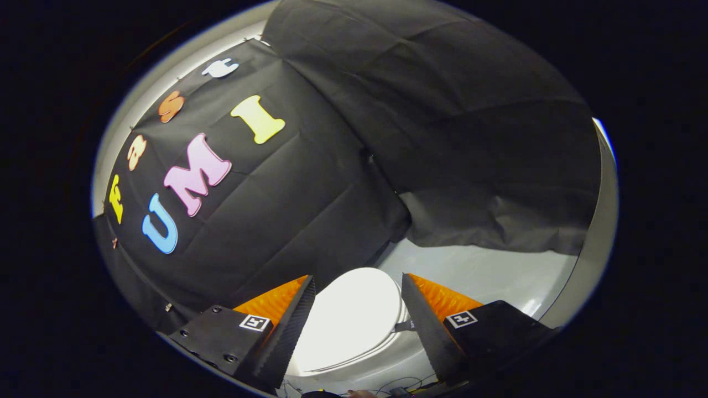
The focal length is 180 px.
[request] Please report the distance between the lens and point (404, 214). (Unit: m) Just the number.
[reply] 1.010
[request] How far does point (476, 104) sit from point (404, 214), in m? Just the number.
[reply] 0.765
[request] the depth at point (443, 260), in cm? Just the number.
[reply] 70.2
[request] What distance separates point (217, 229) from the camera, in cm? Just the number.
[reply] 63.3
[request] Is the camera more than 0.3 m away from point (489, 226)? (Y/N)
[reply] Y.
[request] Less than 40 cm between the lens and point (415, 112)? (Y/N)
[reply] N.
